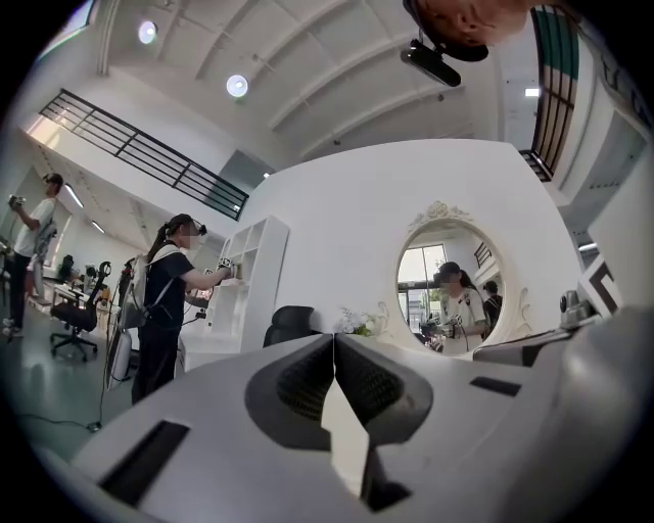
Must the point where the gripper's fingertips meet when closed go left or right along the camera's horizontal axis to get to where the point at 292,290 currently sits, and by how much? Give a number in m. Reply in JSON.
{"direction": "left", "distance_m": 0.274}

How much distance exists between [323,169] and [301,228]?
75.6cm

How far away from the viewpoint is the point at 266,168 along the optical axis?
12.613ft

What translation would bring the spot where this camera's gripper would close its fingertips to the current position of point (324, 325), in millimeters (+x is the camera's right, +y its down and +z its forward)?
(-35, 303, 701)

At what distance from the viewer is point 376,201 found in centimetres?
88.6

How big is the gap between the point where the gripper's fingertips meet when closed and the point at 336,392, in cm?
63.4

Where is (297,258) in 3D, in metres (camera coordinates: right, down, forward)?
(-0.242, -0.014, 1.176)

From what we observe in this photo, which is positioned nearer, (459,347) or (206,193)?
(459,347)

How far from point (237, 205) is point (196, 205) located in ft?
3.070

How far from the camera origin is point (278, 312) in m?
0.975

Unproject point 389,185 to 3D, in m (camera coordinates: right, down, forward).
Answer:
(0.379, -0.473, 0.875)

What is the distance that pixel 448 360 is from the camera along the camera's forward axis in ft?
0.197

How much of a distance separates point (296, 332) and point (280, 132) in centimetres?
534.8

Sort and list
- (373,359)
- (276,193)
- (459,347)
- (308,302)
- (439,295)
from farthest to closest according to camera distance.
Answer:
(276,193) → (308,302) → (439,295) → (459,347) → (373,359)

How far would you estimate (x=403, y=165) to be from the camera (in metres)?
0.873

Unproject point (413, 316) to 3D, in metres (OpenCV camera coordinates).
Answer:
(0.353, 0.233, 0.582)

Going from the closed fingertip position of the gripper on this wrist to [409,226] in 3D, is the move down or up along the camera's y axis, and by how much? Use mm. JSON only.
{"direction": "up", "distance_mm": 219}

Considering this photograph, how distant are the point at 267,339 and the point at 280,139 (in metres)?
5.417

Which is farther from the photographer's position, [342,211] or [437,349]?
[342,211]

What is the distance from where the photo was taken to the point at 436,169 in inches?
28.13

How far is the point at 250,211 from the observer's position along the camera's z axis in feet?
8.514

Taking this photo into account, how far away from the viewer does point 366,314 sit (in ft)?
2.078

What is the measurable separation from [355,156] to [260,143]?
3.946m

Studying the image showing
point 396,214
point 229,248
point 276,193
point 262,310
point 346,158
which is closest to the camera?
point 396,214

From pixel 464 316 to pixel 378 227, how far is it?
58.6 centimetres

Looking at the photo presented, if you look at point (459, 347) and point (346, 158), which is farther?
point (346, 158)

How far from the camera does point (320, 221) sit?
1158 mm
